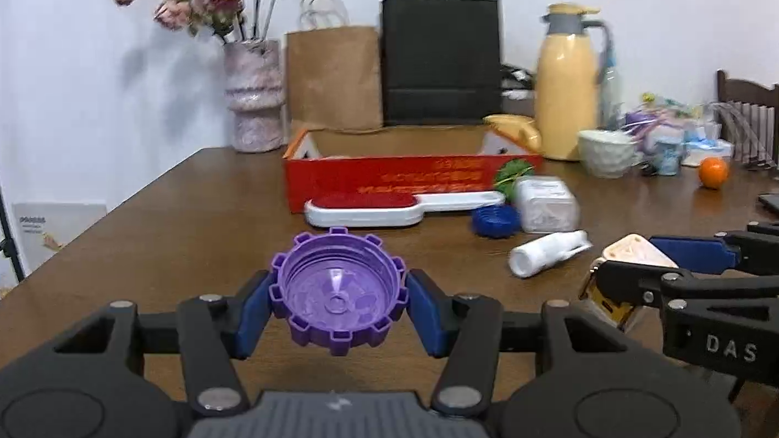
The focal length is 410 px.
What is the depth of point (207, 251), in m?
0.413
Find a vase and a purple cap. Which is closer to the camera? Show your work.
Vase: at (253, 78), depth ≈ 81.1 cm
Purple cap: at (338, 288), depth ≈ 15.3 cm
Depths: 15.3 < 81.1
Closer: purple cap
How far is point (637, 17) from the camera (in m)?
0.840
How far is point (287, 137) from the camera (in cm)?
92.9
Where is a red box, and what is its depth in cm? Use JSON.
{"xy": [393, 160], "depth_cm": 48.3}
